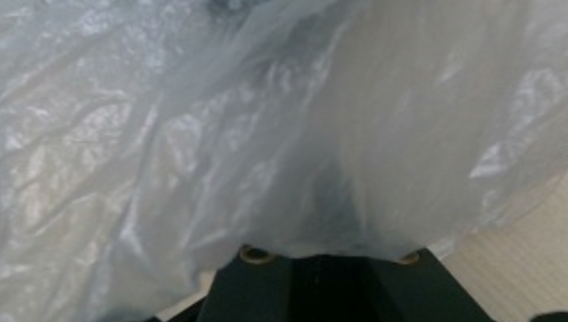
Operator: Distance of the point at (473, 76) relative to the point at (259, 271) (inches)? A rough figure will do.
Robot: 3
Operator: Can you estimate how far the point at (368, 273) is from the point at (543, 193) (inches)? A rough figure will do.
Robot: 3
Operator: Which one is closer up, the point at (368, 273) or the point at (543, 193)?
Robot: point at (368, 273)
Operator: Looking at this photo, what's the depth of the point at (473, 76) (inches)? A rough figure will do.
Robot: 4
